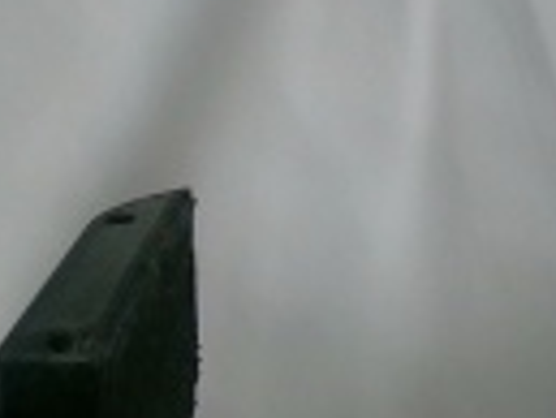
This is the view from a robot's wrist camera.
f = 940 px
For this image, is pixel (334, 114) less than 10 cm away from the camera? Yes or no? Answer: No.
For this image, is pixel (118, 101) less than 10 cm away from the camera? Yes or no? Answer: No.
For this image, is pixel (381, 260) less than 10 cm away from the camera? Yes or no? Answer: No.
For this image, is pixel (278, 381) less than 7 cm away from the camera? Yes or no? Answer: No.
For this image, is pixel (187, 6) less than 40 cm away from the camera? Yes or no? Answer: Yes.
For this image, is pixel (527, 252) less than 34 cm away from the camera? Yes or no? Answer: Yes.
